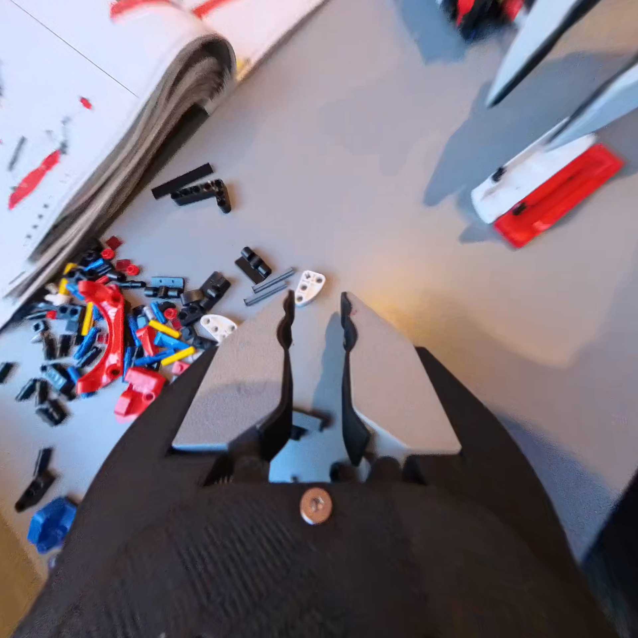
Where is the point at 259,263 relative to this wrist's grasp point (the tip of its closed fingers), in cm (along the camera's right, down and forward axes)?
(-4.0, -2.3, 3.0)

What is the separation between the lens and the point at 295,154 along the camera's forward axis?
20.1 centimetres

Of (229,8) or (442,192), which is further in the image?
(229,8)

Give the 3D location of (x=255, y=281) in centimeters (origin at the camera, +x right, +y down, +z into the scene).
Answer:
(-4.4, -2.6, 18.4)

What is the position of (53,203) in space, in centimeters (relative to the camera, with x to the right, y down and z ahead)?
(-17.3, -7.5, 17.4)

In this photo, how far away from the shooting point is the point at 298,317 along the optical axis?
18.2 cm

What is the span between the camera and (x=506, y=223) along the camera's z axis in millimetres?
175

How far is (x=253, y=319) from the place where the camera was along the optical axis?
4.26 inches

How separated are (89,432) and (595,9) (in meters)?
0.48

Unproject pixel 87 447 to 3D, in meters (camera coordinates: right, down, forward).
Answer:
(-0.152, 0.084, 0.176)

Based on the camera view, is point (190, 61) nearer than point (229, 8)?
Yes

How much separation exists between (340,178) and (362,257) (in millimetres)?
63

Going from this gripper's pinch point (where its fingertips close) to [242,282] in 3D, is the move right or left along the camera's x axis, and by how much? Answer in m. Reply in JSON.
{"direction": "left", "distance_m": 0.053}

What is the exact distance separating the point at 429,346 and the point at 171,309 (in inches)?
6.86

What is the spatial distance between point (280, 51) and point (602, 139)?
248 millimetres

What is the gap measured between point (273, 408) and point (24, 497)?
0.703 ft

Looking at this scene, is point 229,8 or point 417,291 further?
point 229,8

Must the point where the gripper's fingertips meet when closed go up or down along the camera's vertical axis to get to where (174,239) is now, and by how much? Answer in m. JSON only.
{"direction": "up", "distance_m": 0.043}

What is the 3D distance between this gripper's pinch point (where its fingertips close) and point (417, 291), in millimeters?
71

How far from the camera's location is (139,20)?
0.17 metres

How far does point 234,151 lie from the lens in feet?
0.67

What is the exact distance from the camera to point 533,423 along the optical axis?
0.16 m

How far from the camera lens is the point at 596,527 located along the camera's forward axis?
0.15 metres

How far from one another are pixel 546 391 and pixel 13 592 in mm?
352

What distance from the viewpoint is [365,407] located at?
0.239 feet
